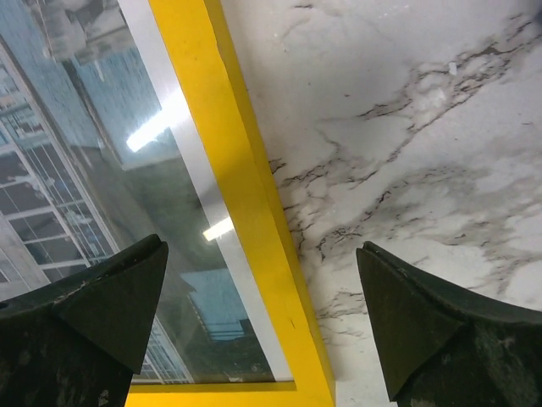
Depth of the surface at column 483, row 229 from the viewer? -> around 15.7 cm
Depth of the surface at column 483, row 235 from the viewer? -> around 15.9 cm
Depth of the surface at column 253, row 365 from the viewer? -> around 22.2 cm
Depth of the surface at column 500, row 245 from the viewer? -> around 16.0 cm
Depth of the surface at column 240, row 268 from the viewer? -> around 18.6 cm
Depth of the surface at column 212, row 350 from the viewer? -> around 22.2 cm
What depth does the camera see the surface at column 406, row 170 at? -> around 15.0 cm
